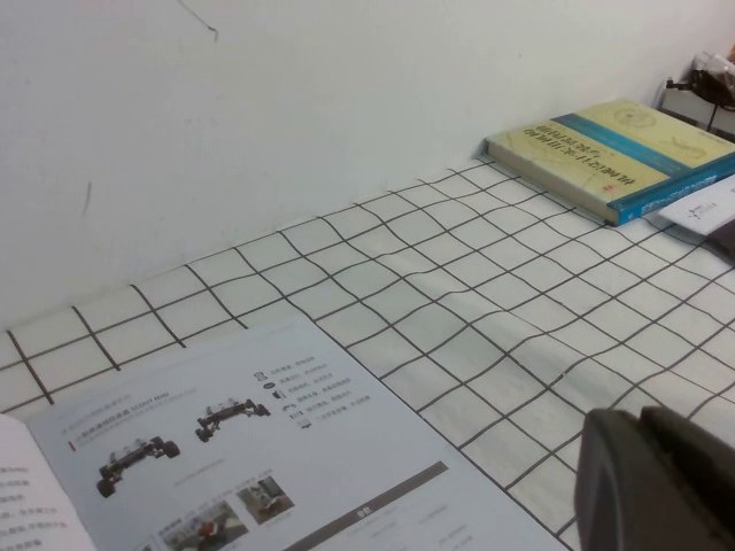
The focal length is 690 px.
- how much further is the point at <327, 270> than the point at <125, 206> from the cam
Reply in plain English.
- by 11.4 centimetres
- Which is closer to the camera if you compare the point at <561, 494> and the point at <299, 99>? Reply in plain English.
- It looks like the point at <561, 494> is nearer.
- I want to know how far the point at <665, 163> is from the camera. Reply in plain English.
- About 86.1 centimetres.
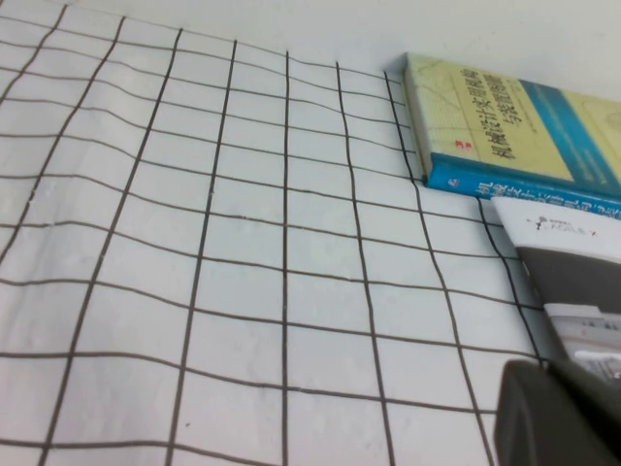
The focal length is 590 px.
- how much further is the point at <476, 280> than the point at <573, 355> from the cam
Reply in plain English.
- by 5.5 centimetres
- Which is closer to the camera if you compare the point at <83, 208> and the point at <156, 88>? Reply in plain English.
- It looks like the point at <83, 208> is nearer.
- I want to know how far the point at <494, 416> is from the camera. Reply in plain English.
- About 29.3 centimetres.
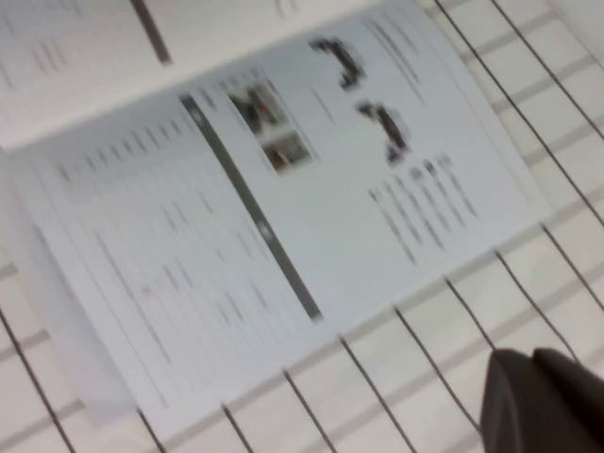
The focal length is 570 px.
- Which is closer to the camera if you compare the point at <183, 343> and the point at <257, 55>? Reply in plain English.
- It looks like the point at <183, 343> is nearer.
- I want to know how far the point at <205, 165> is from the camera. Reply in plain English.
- About 36.0 centimetres.
